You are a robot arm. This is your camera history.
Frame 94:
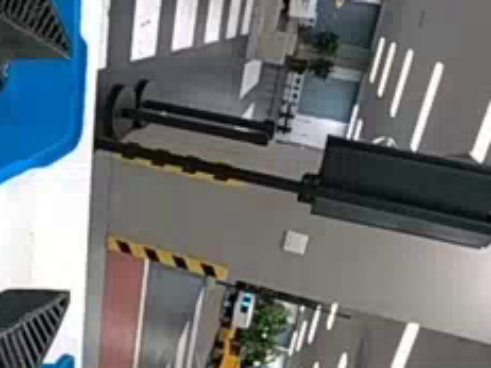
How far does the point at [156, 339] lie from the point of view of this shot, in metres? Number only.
5.0
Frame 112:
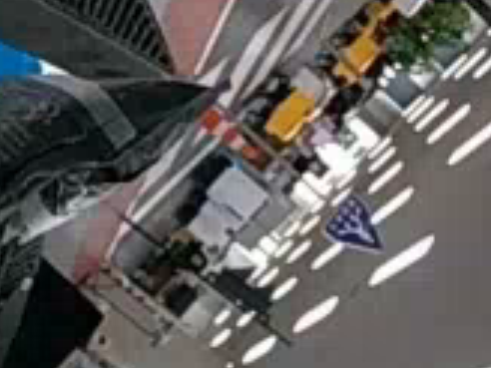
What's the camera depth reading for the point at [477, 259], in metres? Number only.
4.6
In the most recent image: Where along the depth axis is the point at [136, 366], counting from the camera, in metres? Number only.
7.8
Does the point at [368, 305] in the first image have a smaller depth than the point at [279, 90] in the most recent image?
Yes.
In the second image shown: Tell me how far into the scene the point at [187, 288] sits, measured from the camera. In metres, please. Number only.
8.4
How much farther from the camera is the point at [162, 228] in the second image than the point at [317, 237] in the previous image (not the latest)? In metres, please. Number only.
5.6
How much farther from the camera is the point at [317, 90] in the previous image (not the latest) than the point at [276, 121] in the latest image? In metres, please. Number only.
2.6
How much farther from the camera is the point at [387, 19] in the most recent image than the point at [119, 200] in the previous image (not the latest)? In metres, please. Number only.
6.7
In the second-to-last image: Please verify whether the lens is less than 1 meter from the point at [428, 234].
No.
